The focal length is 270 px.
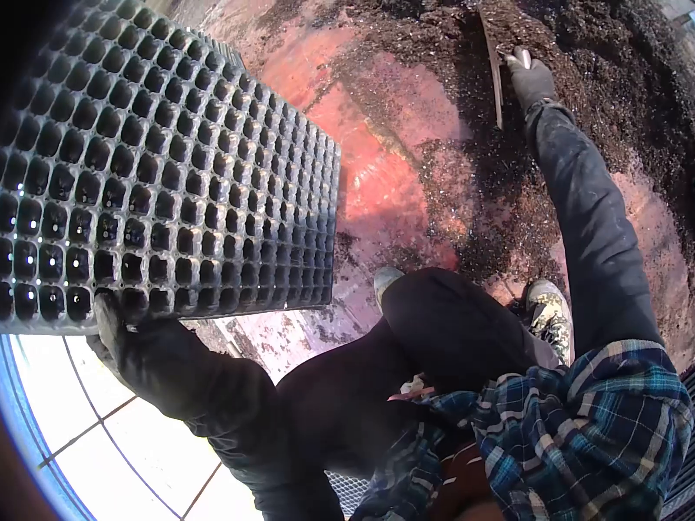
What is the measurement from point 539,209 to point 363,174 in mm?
373

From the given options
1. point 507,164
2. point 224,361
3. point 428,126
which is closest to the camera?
point 224,361

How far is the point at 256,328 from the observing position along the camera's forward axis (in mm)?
865

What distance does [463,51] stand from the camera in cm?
36.0

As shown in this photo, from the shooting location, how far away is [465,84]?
1.309 feet

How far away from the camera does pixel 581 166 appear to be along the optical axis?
0.588 ft

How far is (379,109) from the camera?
507mm

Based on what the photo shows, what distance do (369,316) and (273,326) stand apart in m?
0.348

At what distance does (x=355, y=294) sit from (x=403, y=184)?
0.933 ft

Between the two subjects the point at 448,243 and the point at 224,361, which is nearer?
the point at 224,361

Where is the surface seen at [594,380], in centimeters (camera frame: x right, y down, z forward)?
(16.0, 8.2, 10.6)

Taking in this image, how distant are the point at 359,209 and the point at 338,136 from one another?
7.16 inches

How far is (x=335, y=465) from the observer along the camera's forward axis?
28.7cm

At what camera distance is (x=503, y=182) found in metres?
0.427

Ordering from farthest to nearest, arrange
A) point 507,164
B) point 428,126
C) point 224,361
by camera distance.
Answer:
point 428,126 → point 507,164 → point 224,361

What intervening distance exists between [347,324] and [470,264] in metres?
0.349

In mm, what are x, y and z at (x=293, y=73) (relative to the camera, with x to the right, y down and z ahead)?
(-168, -502, 586)

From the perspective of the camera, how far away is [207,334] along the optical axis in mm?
1058

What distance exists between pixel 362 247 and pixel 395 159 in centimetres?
21.1

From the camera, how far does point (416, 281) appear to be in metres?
0.361

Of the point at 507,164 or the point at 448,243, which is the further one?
the point at 448,243

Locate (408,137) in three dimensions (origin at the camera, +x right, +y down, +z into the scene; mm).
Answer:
(118, -254, 497)
